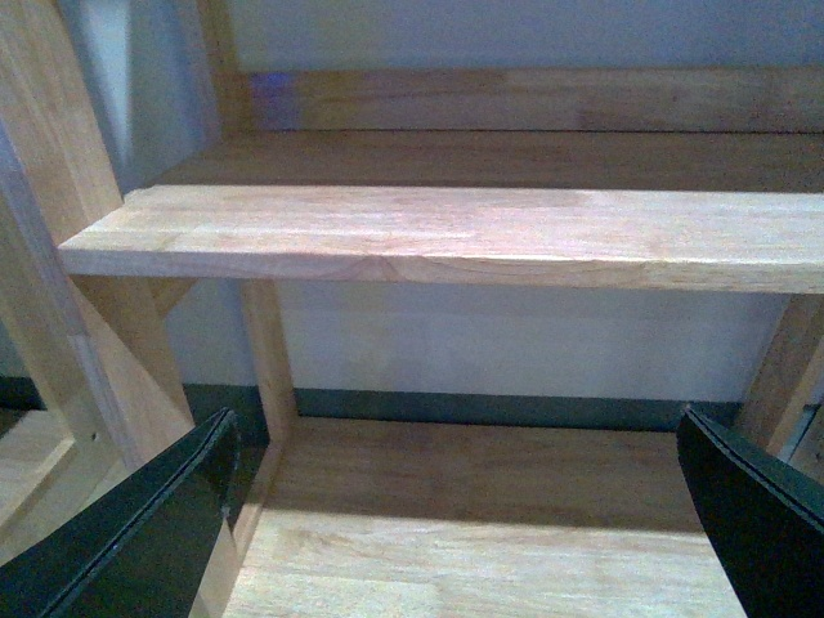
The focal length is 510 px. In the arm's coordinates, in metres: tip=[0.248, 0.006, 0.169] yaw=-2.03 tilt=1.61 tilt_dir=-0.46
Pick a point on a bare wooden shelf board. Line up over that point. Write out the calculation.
Bare wooden shelf board: at (451, 237)
Going straight down, the gripper lands at: (451, 575)
Offset right in the picture: about 0.013 m
Offset up in the picture: about 0.192 m
Picture right, in the arm's axes = (cos(yaw), sin(yaw)) = (cos(-2.03), sin(-2.03)) = (-0.443, -0.896)
Picture up, in the arm's axes = (-sin(yaw), cos(yaw)) = (0.896, -0.443)
Move = offset right * picture right + offset up * picture up = 0.013 * (-0.443, -0.896) + 0.192 * (0.896, -0.443) = (0.166, -0.097) m
New position = tip + move = (0.248, 0.006) + (0.166, -0.097) = (0.414, -0.091) m
Length of the move = sqrt(0.166^2 + (-0.097)^2) = 0.192 m
Lined up to begin with (within 0.02 m)? 0.192 >= 0.02, so no
